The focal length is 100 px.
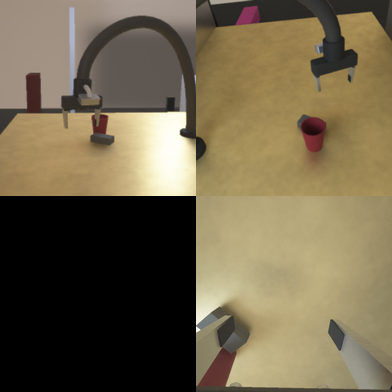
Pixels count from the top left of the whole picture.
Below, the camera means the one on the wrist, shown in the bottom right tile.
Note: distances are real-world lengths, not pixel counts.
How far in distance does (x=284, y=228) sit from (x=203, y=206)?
0.121 m

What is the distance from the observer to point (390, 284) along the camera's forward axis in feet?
0.694

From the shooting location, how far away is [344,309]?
0.217 m

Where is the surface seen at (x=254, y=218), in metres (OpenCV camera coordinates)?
(-0.061, -0.116, 0.150)

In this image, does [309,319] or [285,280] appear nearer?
[285,280]

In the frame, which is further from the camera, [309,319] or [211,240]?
[309,319]

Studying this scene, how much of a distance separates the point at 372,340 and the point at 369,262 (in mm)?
178

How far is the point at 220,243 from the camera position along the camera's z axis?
153 millimetres

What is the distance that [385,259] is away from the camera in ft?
0.644

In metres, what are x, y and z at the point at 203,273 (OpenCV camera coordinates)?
(-0.156, -0.036, 0.162)

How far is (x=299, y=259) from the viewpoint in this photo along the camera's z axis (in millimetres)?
177

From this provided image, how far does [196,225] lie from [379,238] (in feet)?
0.967

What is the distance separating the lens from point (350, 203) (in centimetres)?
16.3

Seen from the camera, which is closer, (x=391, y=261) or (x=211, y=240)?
(x=211, y=240)

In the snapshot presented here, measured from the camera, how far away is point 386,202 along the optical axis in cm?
16.9

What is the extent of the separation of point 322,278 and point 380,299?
5.10 inches

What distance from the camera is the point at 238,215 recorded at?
0.146 m

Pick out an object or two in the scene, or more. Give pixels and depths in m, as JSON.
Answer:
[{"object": "block", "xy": [236, 337], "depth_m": 0.176}, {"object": "cup", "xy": [219, 369], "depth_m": 0.158}]
